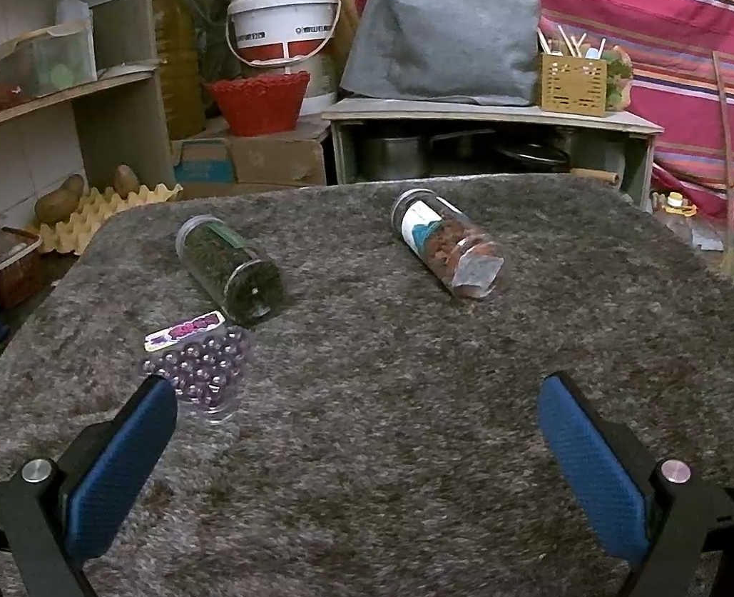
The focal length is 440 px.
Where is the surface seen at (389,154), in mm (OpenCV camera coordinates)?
(55, -337, 1001)

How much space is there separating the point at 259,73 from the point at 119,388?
37.36 inches

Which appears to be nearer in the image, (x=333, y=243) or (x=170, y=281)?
(x=170, y=281)

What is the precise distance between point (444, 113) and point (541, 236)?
1.615ft

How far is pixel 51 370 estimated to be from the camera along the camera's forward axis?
0.947 feet

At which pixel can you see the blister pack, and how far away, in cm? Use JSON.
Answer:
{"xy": [202, 364], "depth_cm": 29.1}

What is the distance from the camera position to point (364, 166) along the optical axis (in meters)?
1.044

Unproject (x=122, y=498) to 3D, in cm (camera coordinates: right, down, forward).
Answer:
(-5.0, 4.3, 7.4)

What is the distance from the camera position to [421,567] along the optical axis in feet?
0.570

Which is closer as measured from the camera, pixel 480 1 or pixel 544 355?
pixel 544 355

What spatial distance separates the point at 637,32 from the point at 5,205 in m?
1.694

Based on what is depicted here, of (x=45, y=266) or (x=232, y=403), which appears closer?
(x=232, y=403)

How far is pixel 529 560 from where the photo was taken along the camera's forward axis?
169 millimetres

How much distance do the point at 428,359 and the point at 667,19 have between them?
4.539ft

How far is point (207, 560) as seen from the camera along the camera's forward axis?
0.176 meters

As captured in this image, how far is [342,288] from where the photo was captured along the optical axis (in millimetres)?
384

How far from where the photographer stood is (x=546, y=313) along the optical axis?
0.332 m

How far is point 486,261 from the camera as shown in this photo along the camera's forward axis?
343 millimetres
